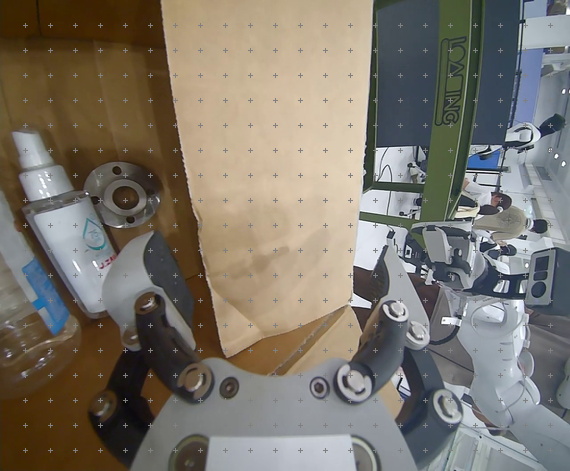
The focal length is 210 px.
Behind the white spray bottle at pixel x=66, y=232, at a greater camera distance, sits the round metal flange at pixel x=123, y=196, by 4.7 centimetres.
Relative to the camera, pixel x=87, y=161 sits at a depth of 15.9 centimetres.
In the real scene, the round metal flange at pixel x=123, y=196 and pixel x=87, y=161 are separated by 3.6 centimetres, point to point.
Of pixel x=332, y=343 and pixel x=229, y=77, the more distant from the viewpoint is pixel x=332, y=343.
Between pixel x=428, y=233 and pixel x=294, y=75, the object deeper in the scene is pixel x=428, y=233.
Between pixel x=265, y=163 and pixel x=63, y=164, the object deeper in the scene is pixel x=63, y=164.
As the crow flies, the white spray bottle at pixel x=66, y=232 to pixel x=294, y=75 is 16.4 centimetres.
